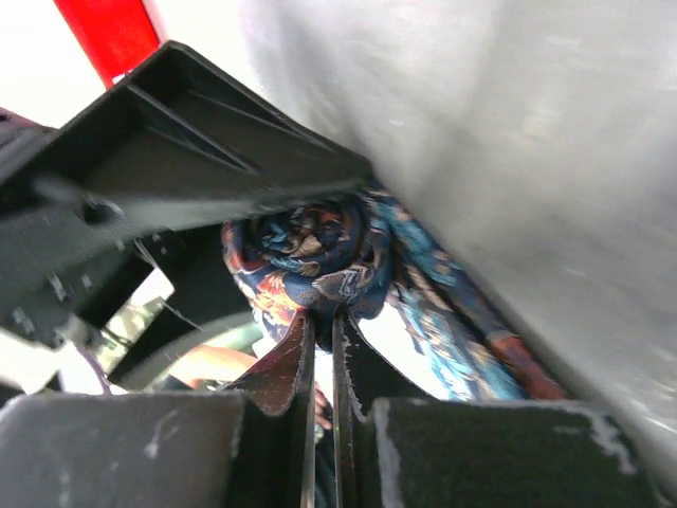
What's the distance from my viewpoint to pixel <607, 248> in inches?
2.7
Along the viewing direction, how far away is pixel <191, 211> in inches?
4.9
Depth reading at pixel <359, 232> in inches?
5.5
Say the depth of pixel <481, 304>. Report lengths in inches.
4.4
How far into the scene is pixel <54, 238>, counting from the camera in inches?
4.6
